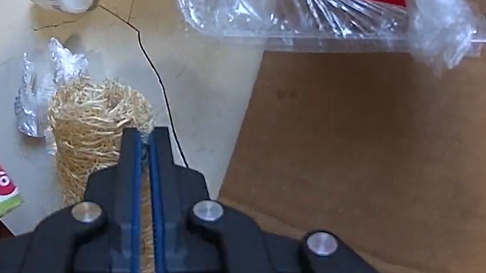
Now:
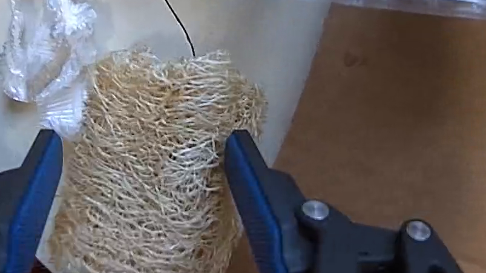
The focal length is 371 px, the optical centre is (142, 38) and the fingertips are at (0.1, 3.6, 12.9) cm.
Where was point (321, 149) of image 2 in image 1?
[265, 167]
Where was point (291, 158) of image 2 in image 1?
[238, 175]
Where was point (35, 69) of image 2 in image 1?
[43, 109]
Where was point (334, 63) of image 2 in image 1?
[270, 96]
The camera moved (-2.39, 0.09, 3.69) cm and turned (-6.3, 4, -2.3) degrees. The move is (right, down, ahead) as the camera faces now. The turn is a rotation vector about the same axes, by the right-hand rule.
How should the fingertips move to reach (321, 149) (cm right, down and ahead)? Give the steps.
Same point in image 1: (265, 167)
Lens distortion: too large to triangulate
Depth ≈ 11.0 cm
Right of the camera ≈ 6.0 cm
Down from the camera ≈ 3.7 cm
From the fingertips = (right, down, depth) − fingertips = (6.0, 3.7, 11.0) − (0.1, 3.6, 12.9) = (5.9, 0.1, -1.9) cm
Is that point where the fingertips would close? no
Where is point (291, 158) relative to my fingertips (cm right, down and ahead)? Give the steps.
Same point in image 1: (238, 175)
Lens distortion: too large to triangulate
Depth ≈ 11.6 cm
Right of the camera ≈ 5.1 cm
Down from the camera ≈ 4.1 cm
From the fingertips = (right, down, depth) − fingertips = (5.1, 4.1, 11.6) − (0.1, 3.6, 12.9) = (5.0, 0.5, -1.3) cm
Is that point where the fingertips would close? no
